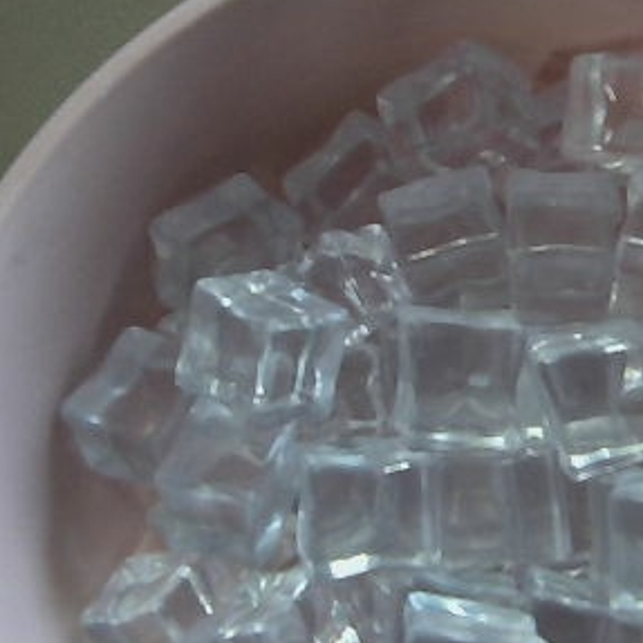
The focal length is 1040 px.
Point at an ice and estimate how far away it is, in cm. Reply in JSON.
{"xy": [231, 227], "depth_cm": 20.6}
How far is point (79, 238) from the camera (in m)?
0.18
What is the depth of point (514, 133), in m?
0.20
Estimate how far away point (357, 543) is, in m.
0.19
